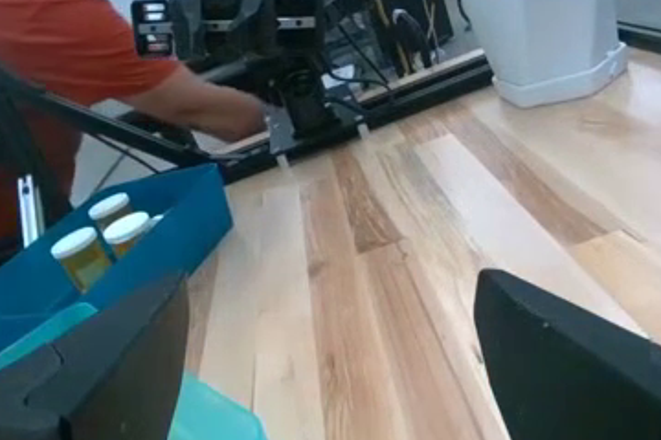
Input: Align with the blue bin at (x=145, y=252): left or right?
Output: left
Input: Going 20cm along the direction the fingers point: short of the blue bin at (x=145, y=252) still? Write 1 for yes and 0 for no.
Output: 1
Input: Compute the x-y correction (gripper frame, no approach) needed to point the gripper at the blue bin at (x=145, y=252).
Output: 12.3cm left and 18.4cm down
